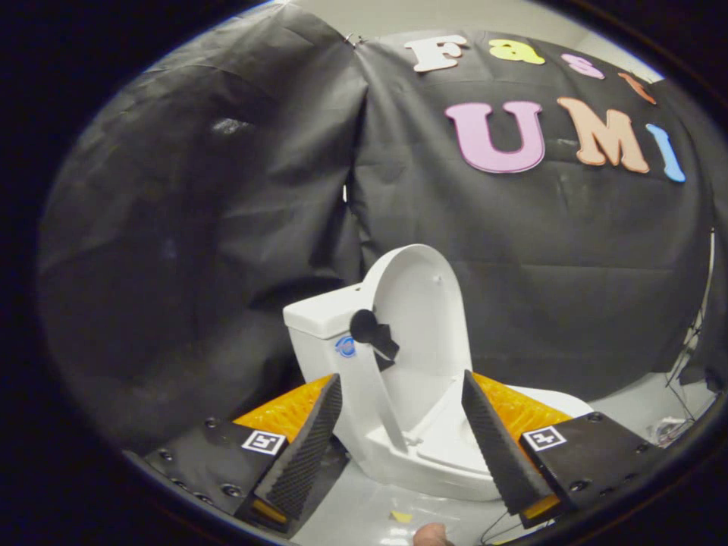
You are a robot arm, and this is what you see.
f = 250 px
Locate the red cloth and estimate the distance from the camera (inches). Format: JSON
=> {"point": null, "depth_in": null}
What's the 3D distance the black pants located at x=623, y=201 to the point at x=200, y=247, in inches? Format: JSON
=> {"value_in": null}
